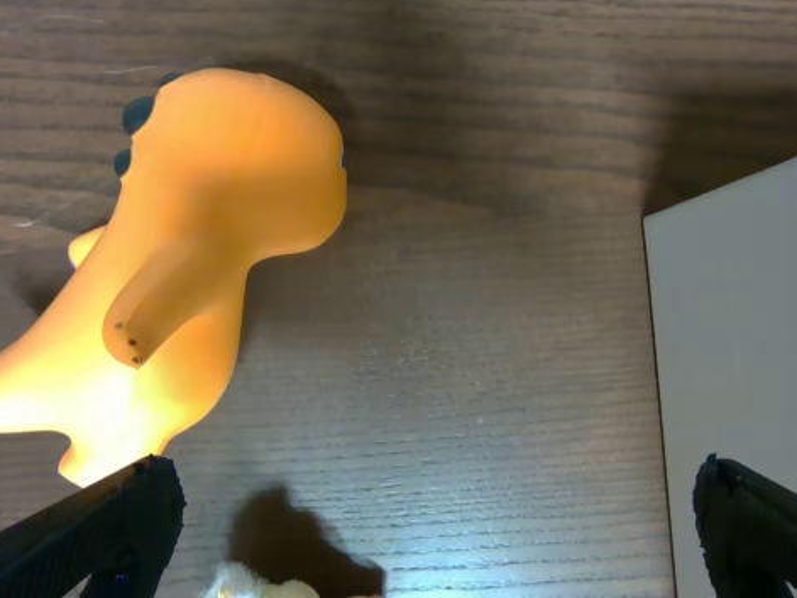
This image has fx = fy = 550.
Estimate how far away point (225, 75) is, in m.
0.167
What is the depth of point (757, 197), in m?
0.167
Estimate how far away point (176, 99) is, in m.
0.162
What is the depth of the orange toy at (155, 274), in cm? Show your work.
Physical span ≈ 12.9 cm
Opposite edges: (24, 430), (306, 97)
Span in pixels = √((306 − 24)² + (430 − 97)²) = 436 px
Distance from the camera = focal length × physical span ÷ span in pixels = 550 × 12.9 ÷ 436 = 16.3 cm
